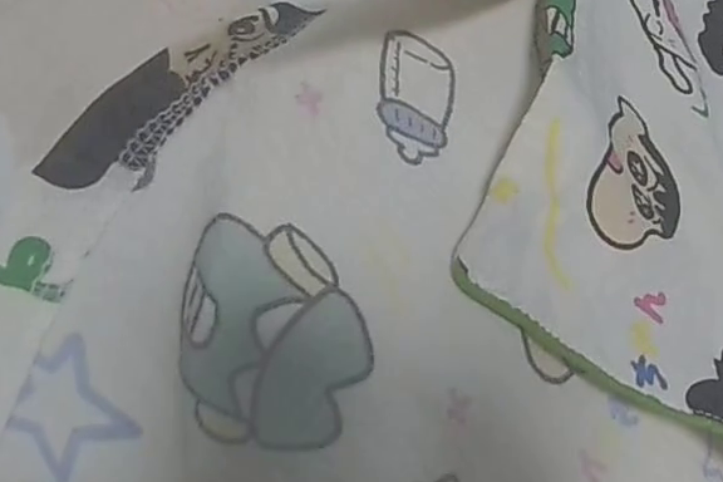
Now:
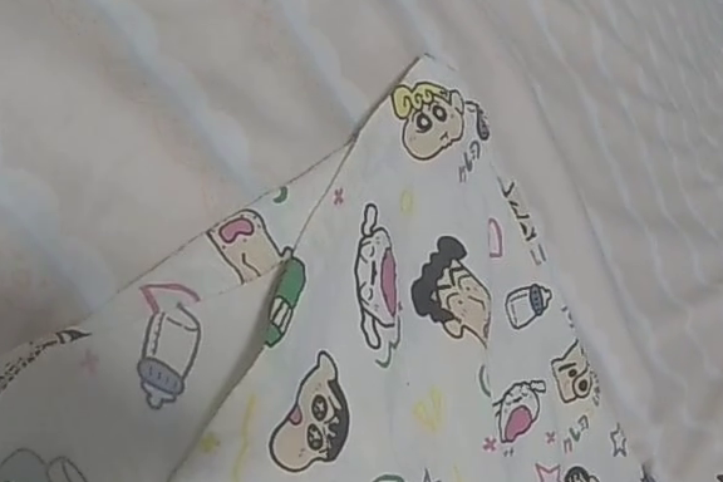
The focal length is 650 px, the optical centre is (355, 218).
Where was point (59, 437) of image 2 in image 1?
[281, 195]
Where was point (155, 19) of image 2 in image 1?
out of view
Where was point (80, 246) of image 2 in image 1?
out of view
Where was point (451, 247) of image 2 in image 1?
out of view
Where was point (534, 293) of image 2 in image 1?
out of view
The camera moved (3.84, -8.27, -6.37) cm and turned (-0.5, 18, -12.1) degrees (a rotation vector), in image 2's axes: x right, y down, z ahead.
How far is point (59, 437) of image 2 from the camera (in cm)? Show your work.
Same point in image 1: (281, 195)
Lens distortion: too large to triangulate
Depth by eye ≈ 18.9 cm
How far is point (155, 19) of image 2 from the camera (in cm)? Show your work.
Same point in image 1: out of view, so can't triangulate
Depth by eye ≈ 23.5 cm
